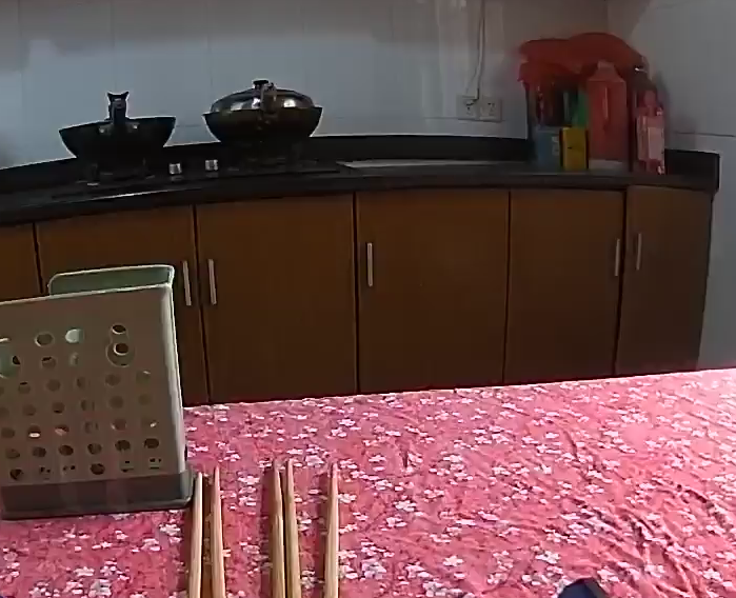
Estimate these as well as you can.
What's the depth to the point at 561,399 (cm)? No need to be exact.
56 cm or so.
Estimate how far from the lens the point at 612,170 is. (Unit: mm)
Roughly 1850 mm.
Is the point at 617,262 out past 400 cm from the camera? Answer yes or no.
no
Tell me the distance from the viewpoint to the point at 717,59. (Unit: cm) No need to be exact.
Maybe 172 cm.
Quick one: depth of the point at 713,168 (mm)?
Its depth is about 1801 mm.
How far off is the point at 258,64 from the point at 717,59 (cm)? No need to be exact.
143 cm
